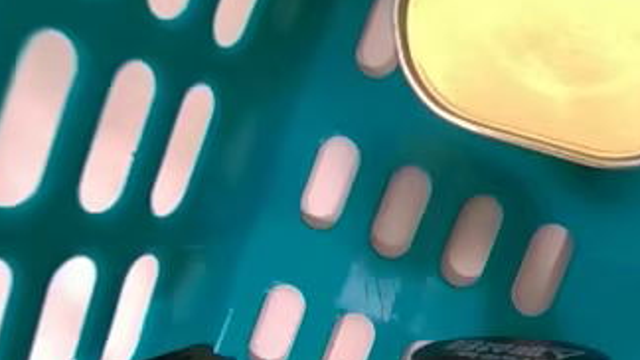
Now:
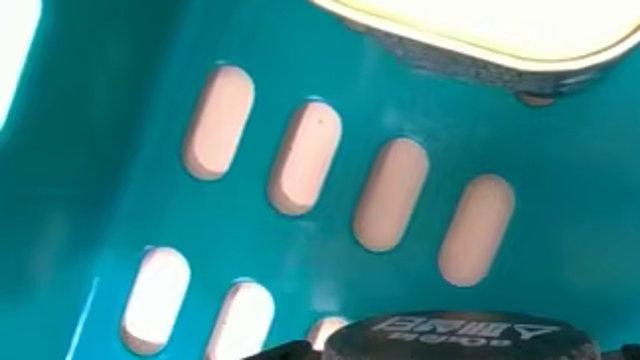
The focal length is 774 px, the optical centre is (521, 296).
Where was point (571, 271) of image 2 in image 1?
[620, 303]
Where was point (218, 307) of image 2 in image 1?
[328, 333]
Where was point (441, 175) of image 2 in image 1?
[514, 225]
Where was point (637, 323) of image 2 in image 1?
out of view
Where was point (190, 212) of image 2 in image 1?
[306, 256]
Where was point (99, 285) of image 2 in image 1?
[233, 315]
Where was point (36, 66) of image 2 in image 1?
[206, 150]
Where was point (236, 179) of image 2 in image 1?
[344, 228]
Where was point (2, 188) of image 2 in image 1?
[176, 246]
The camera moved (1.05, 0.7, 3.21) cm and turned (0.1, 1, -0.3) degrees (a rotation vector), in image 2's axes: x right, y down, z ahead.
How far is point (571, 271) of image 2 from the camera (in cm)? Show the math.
Match in image 1: (620, 303)
Lens distortion: small
With the camera's turn undone = (620, 303) rotated by (-0.1, -1, 0.3) degrees = (606, 305)
Disparity in x = 606 − 571 = 35 px
Pixels from centre = 606 − 521 = 85 px
Depth = (focal length × move right − pixels from centre × move ahead) / disparity = (774 × 1.05 − 85 × 3.21) / 35 = (812.7 − 272.85) / 35 = 539.85 / 35 = 15.4 cm
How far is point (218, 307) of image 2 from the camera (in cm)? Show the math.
Match in image 1: (328, 333)
Lens distortion: small
With the camera's turn undone = (328, 333) rotated by (-0.1, -1, 0.3) degrees = (313, 333)
Disparity in x = 313 − 218 = 95 px
Pixels from centre = 313 − 521 = -208 px
Depth = (focal length × move right − pixels from centre × move ahead) / disparity = (774 × 1.05 − (-208) × 3.21) / 95 = (812.7 − (-667.68)) / 95 = 1480.38 / 95 = 15.6 cm
